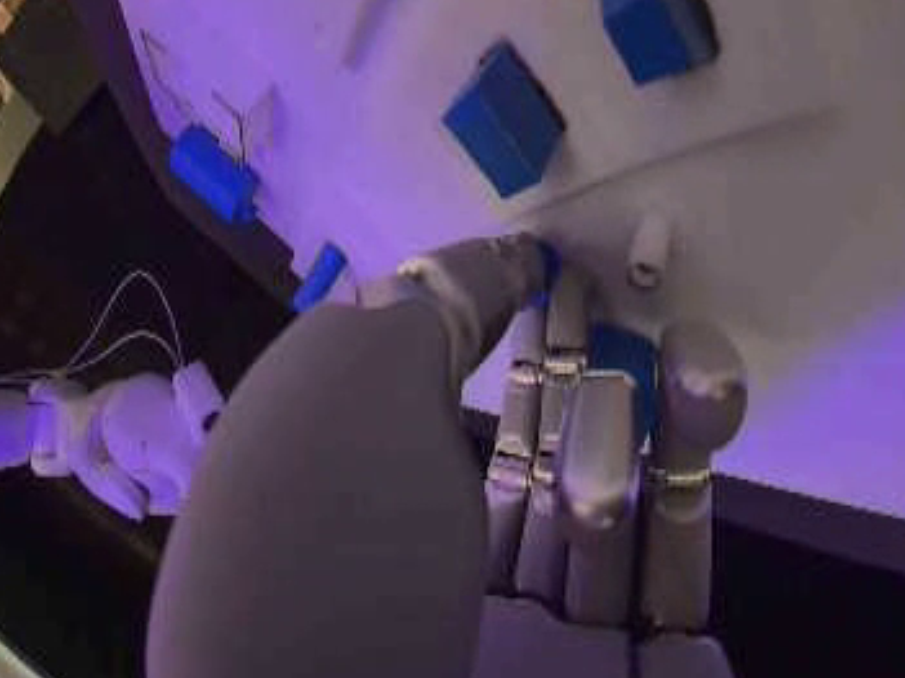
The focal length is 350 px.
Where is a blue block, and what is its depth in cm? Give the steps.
Position in the image: (504, 119)
Edges: (473, 79), (543, 168)
Size in pixels = sqrt((543 - 473)^2 + (168 - 79)^2) = 113 px
Actual size ≈ 2.1 cm
Distance = focal length * actual size / size in pixels = 350 * 2.1 / 113 = 6.5 cm
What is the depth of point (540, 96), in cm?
6.9
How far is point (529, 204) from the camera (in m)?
0.10
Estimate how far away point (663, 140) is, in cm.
5.9
